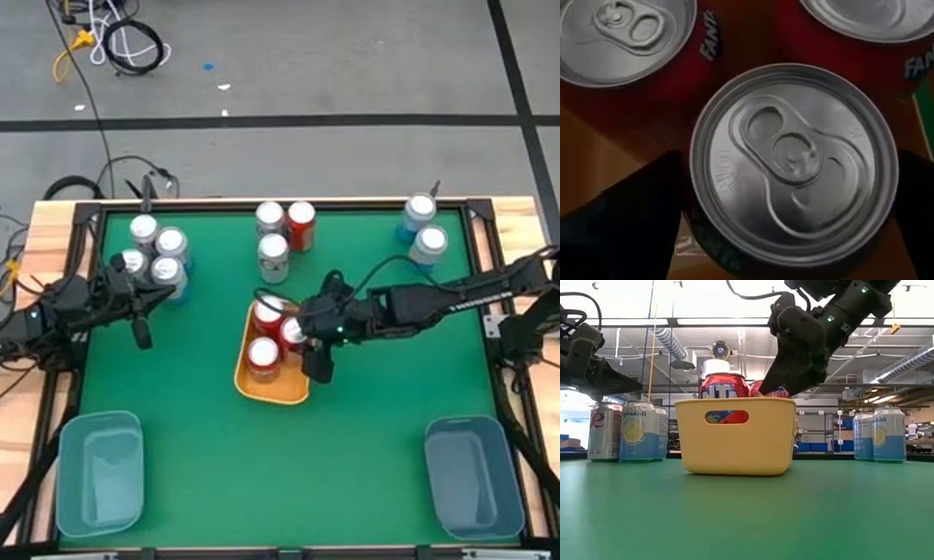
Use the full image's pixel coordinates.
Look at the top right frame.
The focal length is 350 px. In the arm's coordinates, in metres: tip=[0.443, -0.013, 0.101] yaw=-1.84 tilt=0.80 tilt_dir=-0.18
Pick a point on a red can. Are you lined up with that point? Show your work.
Red can: pixel (794, 168)
Going straight down, the gripper lands at: (779, 163)
Offset right in the image: about 0.003 m
Offset up in the image: about -0.008 m
Image right, in the arm's axes = (cos(yaw), sin(yaw)) = (cos(-1.84), sin(-1.84)) = (-0.266, -0.964)
Image up, in the arm's axes = (-sin(yaw), cos(yaw)) = (0.964, -0.266)
Move = offset right * image right + offset up * image up = 0.003 * (-0.266, -0.964) + (-0.008) * (0.964, -0.266) = (-0.009, -0.001) m
Target = tip + move = (0.443, -0.013) + (-0.009, -0.001) = (0.434, -0.014) m
Distance to move = sqrt((-0.009)^2 + (-0.001)^2) = 0.009 m
Lined up (within 0.02 m)? 0.009 < 0.02, so yes
